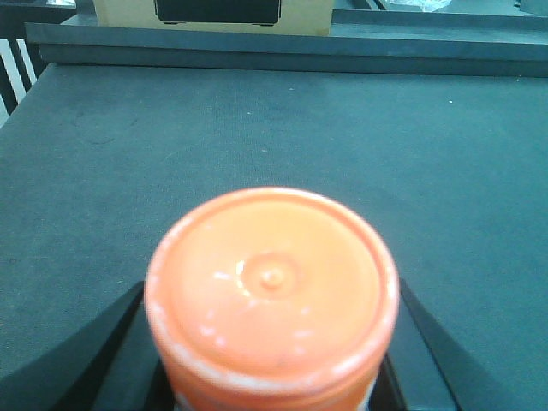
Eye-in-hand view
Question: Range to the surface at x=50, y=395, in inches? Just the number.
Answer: 2.7

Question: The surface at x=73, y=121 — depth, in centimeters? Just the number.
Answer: 71.1

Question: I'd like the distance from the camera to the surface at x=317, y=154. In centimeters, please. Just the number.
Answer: 67.4

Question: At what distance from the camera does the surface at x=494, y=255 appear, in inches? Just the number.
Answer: 20.9

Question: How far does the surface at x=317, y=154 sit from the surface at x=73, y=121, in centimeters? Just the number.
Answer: 40.6

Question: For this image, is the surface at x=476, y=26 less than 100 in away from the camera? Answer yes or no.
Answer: Yes

